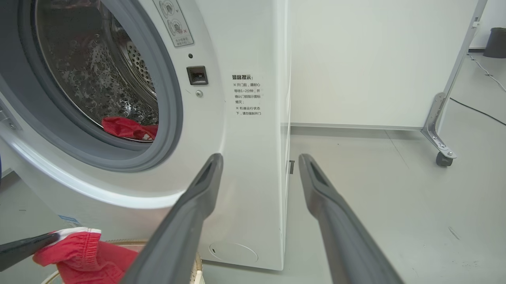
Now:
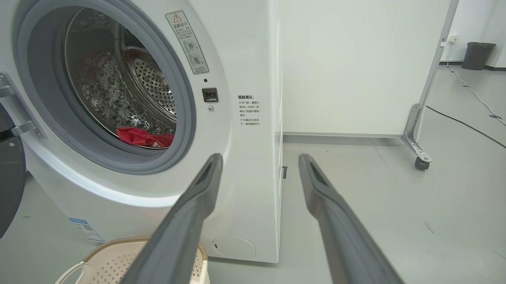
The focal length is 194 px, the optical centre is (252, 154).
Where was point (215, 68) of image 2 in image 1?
[202, 39]
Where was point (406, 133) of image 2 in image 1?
[427, 125]
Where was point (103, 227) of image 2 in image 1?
[94, 226]
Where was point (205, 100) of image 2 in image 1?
[192, 82]
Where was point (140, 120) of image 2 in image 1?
[134, 110]
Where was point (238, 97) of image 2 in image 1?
[233, 77]
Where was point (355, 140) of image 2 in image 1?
[369, 133]
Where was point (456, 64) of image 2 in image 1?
[477, 51]
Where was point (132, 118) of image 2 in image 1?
[125, 107]
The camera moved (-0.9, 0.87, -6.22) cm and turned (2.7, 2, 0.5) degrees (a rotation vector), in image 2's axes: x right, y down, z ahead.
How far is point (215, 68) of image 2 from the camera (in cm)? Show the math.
In image 1: (202, 39)
Lens distortion: small
With the camera's turn undone = (202, 39) rotated by (-2.7, -2, -0.5) degrees = (195, 50)
Disparity in x = 195 - 215 = -20 px
Pixels from centre = 195 - 252 = -57 px
Depth = (focal length * move right - pixels from centre * move ahead) / disparity = (194 * (-0.9) - (-57) * (-6.22)) / (-20) = (-174.6 - 354.54) / (-20) = -529.14 / (-20) = 26.5 cm
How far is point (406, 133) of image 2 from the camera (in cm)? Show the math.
In image 1: (427, 125)
Lens distortion: too large to triangulate
Depth: about 86.8 cm
